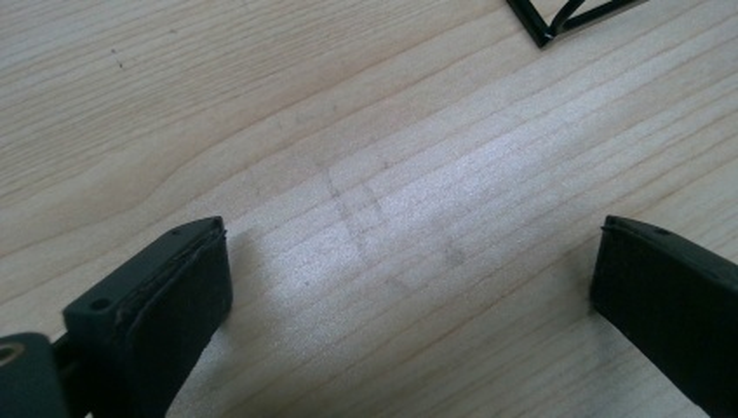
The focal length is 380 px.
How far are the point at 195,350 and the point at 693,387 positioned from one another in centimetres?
9.2

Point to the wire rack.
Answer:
(566, 18)

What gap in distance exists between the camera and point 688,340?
0.066 m

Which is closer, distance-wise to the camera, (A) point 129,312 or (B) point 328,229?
(A) point 129,312

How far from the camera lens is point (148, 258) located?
0.068m

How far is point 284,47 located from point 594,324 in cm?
12.2

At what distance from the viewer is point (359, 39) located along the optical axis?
4.72 inches

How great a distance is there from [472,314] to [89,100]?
0.131 metres

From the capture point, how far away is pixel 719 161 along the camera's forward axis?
0.110m

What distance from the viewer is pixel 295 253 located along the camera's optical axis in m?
0.106

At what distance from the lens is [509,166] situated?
0.110 metres

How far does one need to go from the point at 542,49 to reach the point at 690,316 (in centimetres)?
8.7

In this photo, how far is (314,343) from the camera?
101 mm

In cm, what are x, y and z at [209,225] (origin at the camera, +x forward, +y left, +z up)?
(8.2, 3.5, -0.4)

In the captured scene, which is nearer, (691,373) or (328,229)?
(691,373)

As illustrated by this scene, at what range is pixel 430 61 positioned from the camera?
0.118 meters

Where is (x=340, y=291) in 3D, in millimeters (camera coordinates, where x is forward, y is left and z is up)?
(103, 8, -23)
